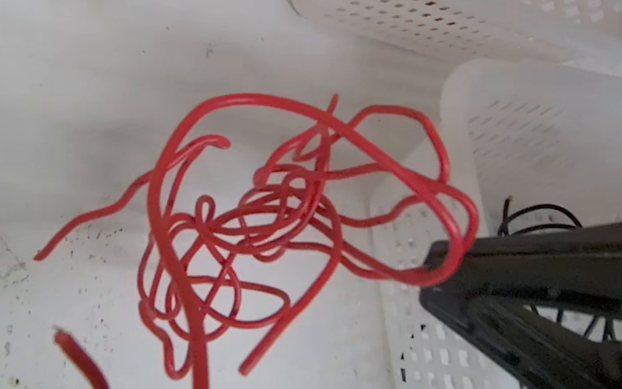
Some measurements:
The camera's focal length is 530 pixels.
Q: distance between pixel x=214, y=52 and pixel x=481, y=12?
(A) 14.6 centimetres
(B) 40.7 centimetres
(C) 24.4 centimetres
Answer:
A
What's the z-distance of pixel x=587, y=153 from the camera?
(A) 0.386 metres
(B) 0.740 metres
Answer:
A
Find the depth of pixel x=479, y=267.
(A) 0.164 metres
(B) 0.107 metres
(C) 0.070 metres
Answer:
A
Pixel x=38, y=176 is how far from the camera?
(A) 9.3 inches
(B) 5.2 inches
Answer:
A
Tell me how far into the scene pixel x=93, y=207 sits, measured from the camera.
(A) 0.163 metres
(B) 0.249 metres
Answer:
B
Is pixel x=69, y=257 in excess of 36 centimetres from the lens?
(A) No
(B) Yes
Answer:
A
